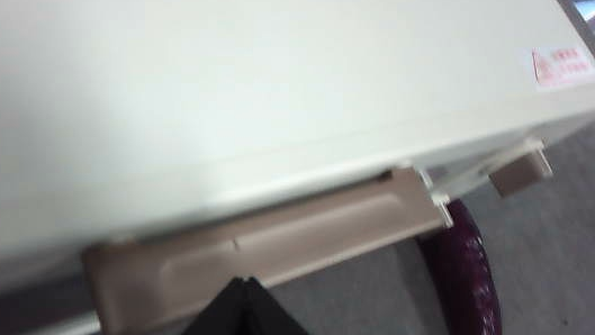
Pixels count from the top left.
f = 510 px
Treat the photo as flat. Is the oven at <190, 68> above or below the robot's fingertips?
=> Above.
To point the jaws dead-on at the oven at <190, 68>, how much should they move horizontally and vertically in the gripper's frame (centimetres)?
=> 1.9 cm to the left, 5.0 cm up.
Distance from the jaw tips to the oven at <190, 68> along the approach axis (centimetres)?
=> 7.2 cm.
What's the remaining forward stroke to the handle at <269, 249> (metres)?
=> 0.049 m.
